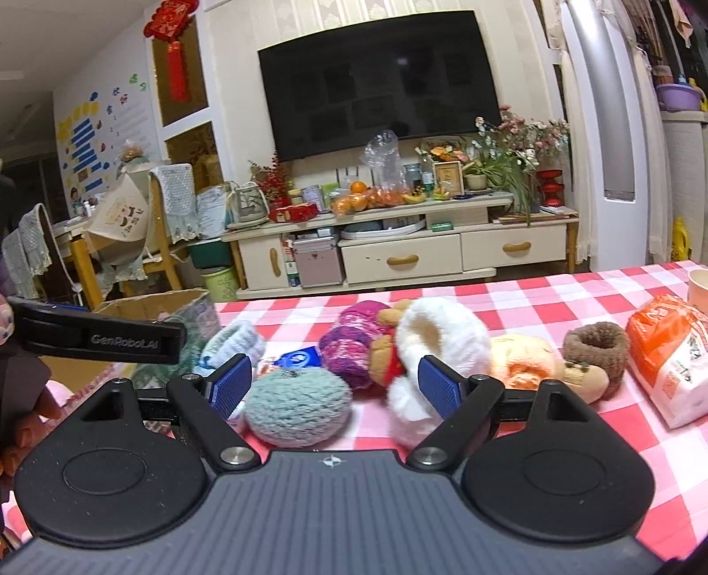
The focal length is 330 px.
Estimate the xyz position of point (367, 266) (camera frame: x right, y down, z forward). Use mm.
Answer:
(127, -67, 1441)

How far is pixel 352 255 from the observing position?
1.43 m

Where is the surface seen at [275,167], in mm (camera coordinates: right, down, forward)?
(-331, -606, 1653)

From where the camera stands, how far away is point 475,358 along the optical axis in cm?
20.3

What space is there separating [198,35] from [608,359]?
2259 millimetres

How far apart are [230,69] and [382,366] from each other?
6.240 ft

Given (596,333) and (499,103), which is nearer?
(596,333)

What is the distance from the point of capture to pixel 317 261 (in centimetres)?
147.6

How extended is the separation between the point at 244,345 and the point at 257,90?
166.3cm

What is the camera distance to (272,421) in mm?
239

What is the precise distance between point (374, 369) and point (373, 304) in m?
0.10

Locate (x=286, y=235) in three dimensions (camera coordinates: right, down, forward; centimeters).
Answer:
(-23.8, -21.3, 150.4)

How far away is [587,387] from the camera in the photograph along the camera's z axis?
0.19m

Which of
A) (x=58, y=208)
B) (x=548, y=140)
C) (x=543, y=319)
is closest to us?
(x=543, y=319)

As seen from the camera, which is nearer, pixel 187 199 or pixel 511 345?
pixel 511 345

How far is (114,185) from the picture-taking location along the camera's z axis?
4.166 ft

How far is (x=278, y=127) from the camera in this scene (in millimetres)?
1549

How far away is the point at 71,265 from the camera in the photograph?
1.37 meters

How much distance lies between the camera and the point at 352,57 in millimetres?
1340

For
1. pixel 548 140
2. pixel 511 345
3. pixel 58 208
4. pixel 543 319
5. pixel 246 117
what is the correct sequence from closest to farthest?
pixel 511 345, pixel 543 319, pixel 548 140, pixel 246 117, pixel 58 208

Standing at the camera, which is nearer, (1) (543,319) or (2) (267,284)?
(1) (543,319)

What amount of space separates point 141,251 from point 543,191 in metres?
2.07

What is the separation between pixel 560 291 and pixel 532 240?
1019mm
